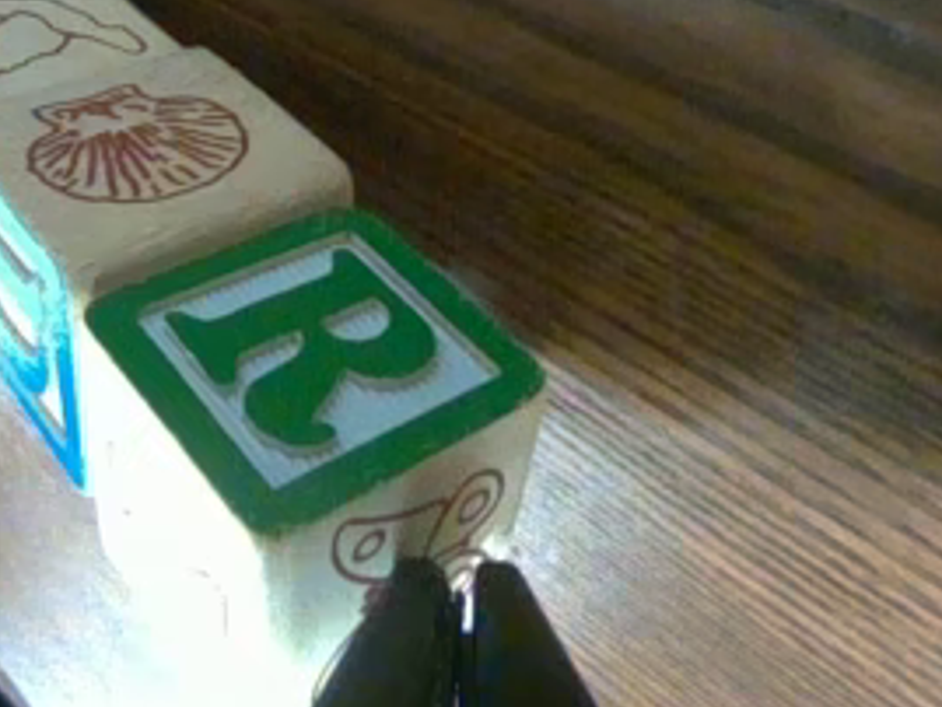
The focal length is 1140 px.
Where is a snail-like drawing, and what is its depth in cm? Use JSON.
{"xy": [134, 148], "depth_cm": 11.1}
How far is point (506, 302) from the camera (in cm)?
11.8
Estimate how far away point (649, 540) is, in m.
0.116
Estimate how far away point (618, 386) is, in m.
0.111
